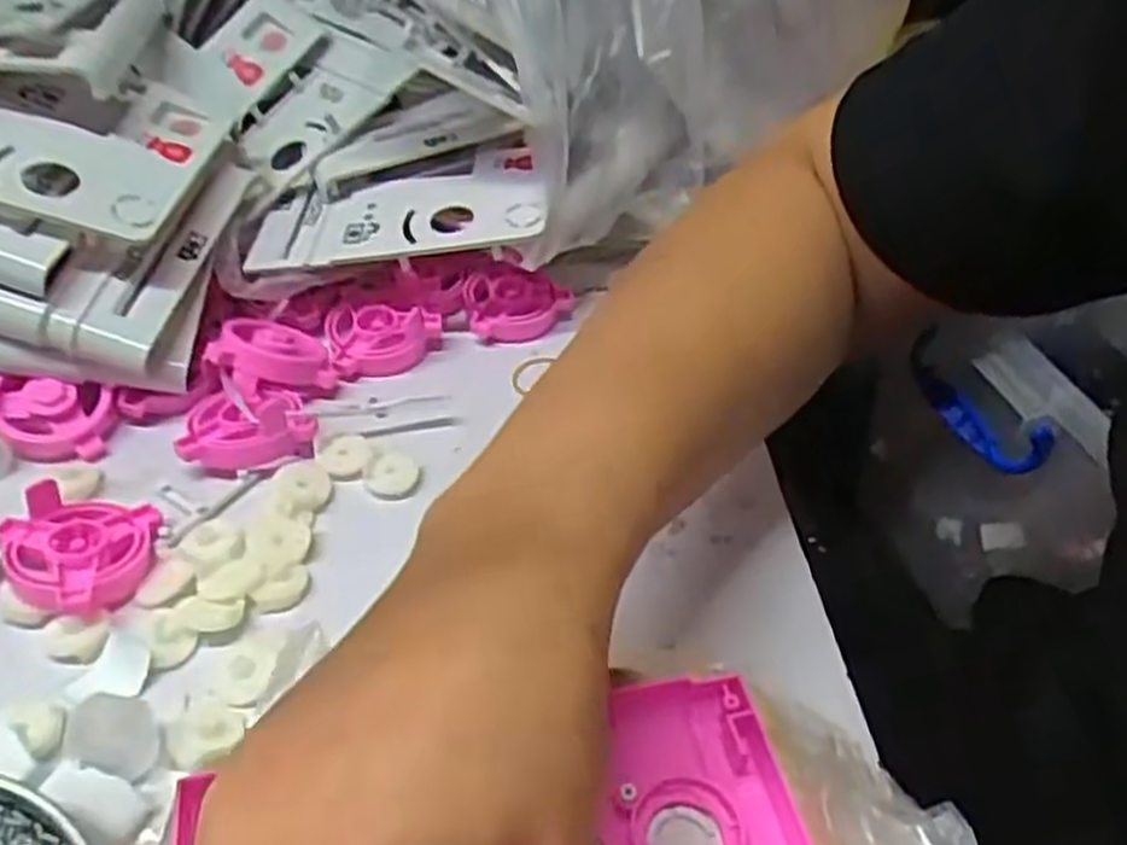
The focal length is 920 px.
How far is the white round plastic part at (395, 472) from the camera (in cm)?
38.9
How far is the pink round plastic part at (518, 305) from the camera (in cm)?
47.1
